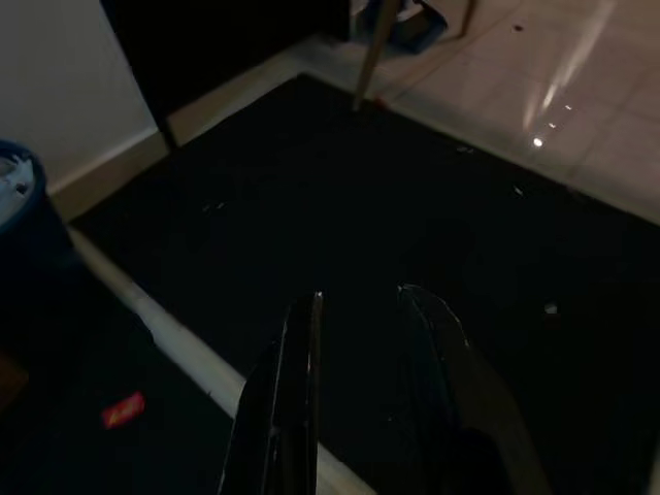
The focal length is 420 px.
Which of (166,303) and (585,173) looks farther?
(585,173)

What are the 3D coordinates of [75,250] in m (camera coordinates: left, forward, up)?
(0.574, 0.953, -0.016)

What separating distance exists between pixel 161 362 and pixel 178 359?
0.034 m

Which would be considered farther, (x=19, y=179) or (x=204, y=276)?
(x=204, y=276)

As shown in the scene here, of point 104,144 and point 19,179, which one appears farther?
point 104,144

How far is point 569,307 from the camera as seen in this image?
865mm

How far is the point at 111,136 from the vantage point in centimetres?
106.9

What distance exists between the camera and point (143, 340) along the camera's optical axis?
0.858 metres

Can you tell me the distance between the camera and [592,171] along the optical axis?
1.110 metres

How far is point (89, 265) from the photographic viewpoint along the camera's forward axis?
970 mm

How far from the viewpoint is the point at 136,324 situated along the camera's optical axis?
2.888 ft

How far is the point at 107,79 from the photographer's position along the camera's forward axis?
0.985 meters

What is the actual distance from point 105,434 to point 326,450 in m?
0.398

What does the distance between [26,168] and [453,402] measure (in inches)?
36.59

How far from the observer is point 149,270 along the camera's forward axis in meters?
0.955

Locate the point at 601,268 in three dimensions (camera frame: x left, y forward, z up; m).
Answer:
(-0.585, 0.917, -0.055)

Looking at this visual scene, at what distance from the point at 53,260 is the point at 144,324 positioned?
221 mm

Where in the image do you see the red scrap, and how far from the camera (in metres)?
(123, 409), 0.780 metres
